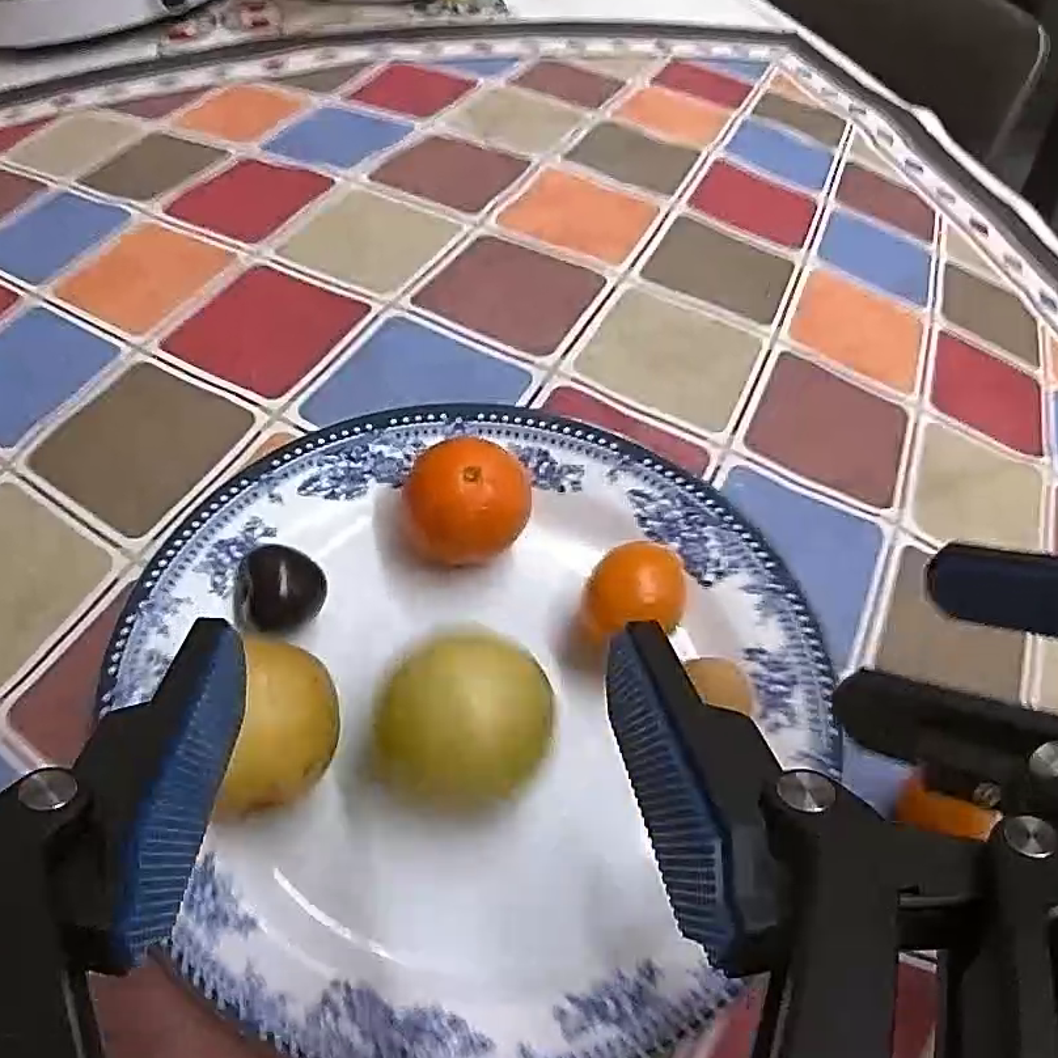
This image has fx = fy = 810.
A string stretched from the blue-and-white patterned porcelain plate at pixel x=503, y=952 to the yellow-green fruit at pixel x=468, y=703 would measure 7.0 centimeters.
The yellow-green fruit at pixel x=468, y=703 lies at roughly 18.3 centimeters from the camera.
From the image, the width of the yellow-green fruit at pixel x=468, y=703 is estimated at 4.3 centimeters.
The estimated depth of the blue-and-white patterned porcelain plate at pixel x=503, y=952 from the camera is 17.4 centimeters.
